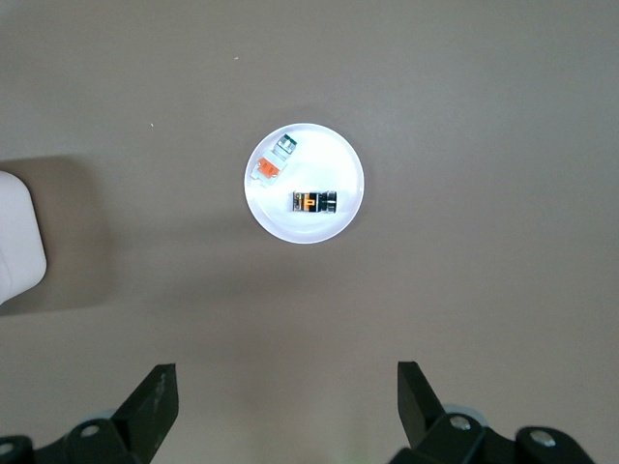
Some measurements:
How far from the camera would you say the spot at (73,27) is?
56.0 cm
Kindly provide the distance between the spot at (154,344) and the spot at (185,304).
9.6 cm
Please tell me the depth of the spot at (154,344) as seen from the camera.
64.7 cm
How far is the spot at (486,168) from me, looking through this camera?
57.6 cm
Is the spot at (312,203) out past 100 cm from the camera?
no
